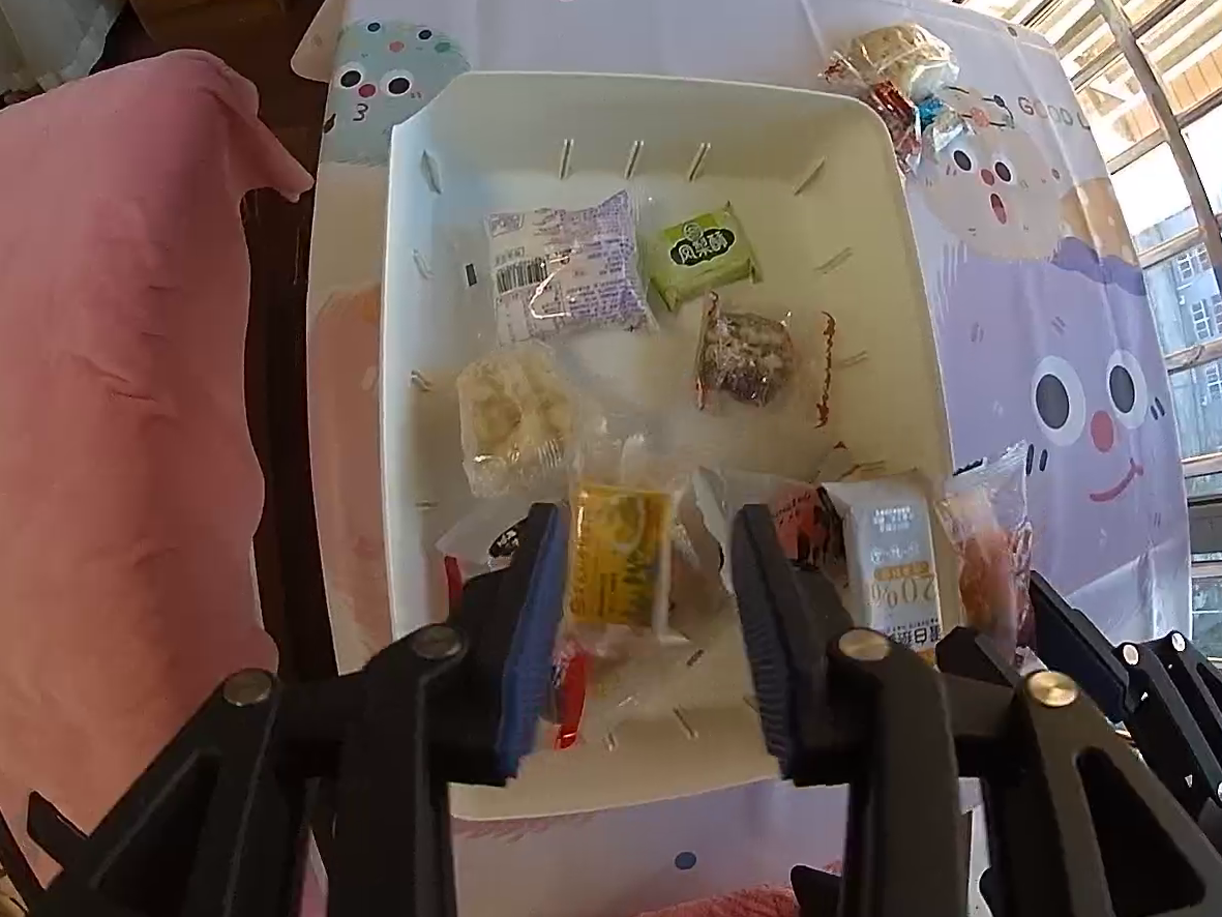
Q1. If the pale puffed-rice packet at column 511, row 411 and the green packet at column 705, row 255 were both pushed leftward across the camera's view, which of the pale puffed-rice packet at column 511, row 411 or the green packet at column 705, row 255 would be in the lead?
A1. The pale puffed-rice packet

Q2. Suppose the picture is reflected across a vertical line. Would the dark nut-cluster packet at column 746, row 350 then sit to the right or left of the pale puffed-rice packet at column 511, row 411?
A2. Left

